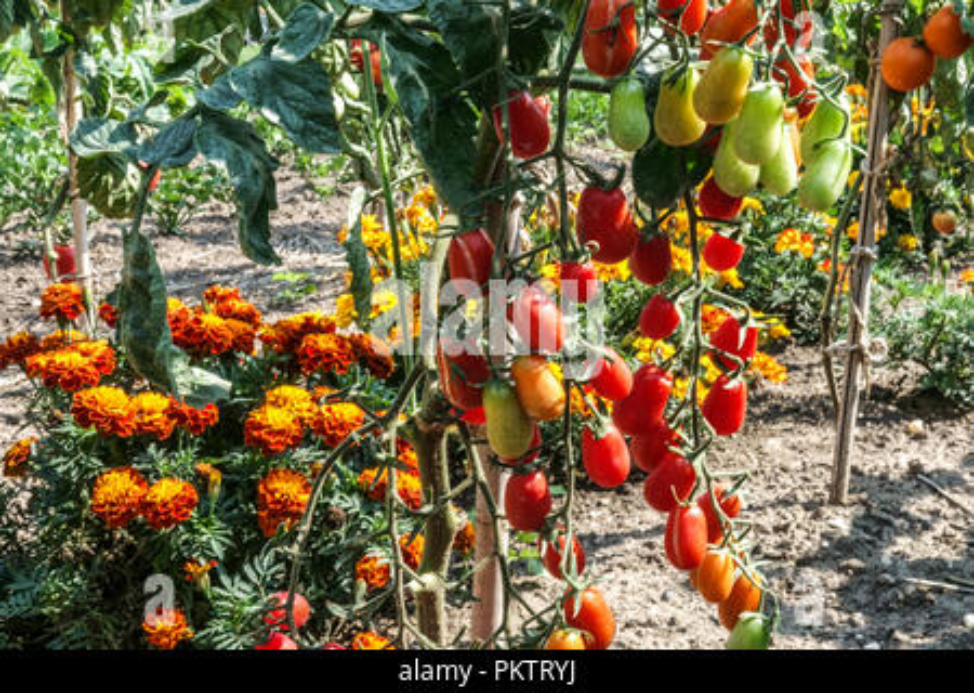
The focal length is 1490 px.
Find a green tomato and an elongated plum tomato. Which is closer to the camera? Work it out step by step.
Green tomato: at (758, 124), depth ≈ 95.4 cm
Elongated plum tomato: at (607, 224), depth ≈ 107.5 cm
Compare the depths: 95.4 < 107.5
Closer: green tomato
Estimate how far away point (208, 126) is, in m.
1.02
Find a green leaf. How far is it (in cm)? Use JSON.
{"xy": [146, 312], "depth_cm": 106.9}
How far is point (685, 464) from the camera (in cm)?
113.9
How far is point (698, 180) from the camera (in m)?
1.07
